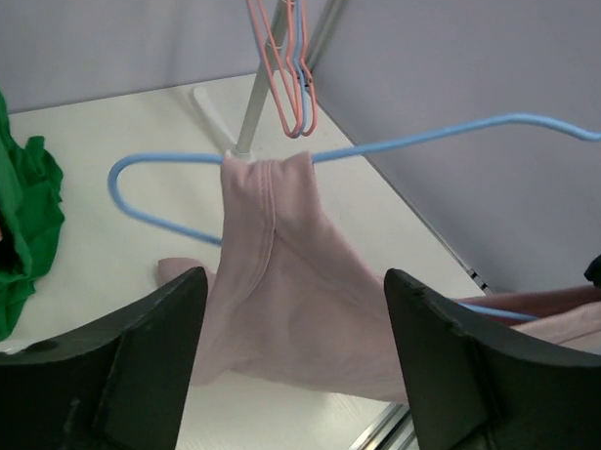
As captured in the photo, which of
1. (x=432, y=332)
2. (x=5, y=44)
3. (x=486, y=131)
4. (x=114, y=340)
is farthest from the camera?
(x=486, y=131)

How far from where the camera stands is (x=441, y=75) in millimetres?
757

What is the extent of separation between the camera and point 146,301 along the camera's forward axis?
108mm

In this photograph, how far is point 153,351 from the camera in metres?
0.097

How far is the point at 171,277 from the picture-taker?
20.96 inches

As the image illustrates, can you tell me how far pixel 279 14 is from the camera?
478 mm

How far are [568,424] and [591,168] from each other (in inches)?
29.20

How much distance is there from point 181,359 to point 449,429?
79 millimetres

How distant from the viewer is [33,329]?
0.454m

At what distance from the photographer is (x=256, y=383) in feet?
1.681

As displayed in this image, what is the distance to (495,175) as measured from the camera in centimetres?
75.1

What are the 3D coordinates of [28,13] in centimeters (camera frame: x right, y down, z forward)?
(-36.3, -28.4, 51.3)

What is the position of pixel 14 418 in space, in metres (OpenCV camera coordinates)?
(-0.042, 0.028, 0.055)

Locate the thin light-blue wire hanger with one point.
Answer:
(419, 140)

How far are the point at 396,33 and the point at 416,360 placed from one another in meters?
0.825

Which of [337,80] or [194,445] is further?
[337,80]

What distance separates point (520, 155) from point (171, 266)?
2.117 ft

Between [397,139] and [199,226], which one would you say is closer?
[199,226]
